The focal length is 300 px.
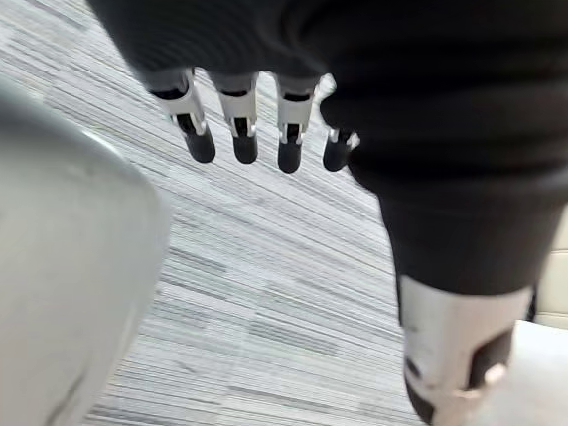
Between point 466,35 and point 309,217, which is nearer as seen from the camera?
point 466,35

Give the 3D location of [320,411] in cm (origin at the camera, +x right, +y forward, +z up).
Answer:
(7.2, 58.7, -39.9)

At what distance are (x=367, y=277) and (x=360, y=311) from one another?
7.6 cm

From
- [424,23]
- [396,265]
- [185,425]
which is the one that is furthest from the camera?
[185,425]

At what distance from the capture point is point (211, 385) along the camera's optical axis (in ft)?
1.698

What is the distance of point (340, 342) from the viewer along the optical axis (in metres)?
0.624

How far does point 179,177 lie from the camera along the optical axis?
549 mm

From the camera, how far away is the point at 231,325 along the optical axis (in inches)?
21.51

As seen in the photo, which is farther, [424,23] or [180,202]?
[180,202]

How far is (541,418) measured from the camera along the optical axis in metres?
0.628

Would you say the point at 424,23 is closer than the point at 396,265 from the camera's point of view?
Yes

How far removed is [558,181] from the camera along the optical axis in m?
0.042

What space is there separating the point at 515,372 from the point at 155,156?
934mm

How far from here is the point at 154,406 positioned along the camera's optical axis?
482 millimetres

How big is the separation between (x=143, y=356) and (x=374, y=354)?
468 mm

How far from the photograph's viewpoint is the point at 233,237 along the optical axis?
57.2 centimetres

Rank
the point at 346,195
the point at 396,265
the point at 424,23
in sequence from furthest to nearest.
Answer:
the point at 346,195, the point at 396,265, the point at 424,23

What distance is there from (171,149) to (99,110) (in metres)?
0.124

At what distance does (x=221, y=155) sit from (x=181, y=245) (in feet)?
0.614

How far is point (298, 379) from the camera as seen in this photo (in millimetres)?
580

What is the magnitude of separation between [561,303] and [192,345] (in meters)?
1.015

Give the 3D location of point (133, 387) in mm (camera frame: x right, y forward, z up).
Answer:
(-241, 475, -280)

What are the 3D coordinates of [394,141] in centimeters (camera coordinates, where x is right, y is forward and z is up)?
(1.8, 4.9, 1.1)
